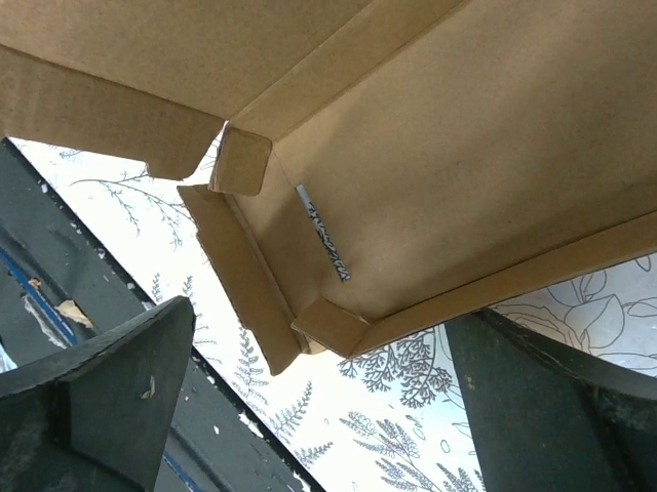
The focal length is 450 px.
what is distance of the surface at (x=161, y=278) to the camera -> 0.208 m.
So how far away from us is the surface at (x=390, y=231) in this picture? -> 0.155 m.
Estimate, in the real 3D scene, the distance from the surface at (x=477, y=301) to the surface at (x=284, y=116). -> 0.087 m.
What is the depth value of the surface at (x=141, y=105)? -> 0.116 m.
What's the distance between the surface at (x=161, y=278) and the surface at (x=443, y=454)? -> 0.144 m.
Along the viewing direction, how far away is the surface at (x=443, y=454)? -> 0.168 m.
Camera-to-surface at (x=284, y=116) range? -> 0.151 m.
